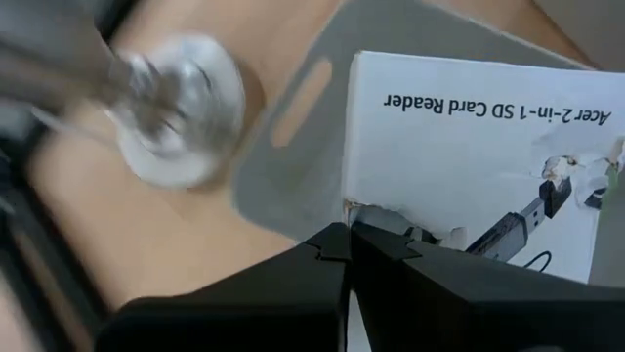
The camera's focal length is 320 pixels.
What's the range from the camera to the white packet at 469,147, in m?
I'd estimate 0.10 m.

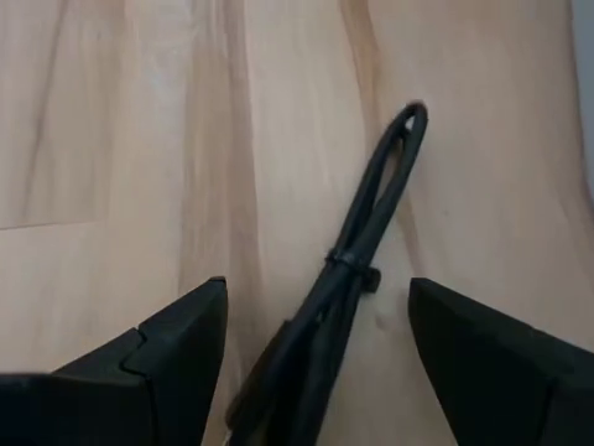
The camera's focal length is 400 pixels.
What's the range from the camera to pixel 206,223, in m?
I'd estimate 0.12 m.

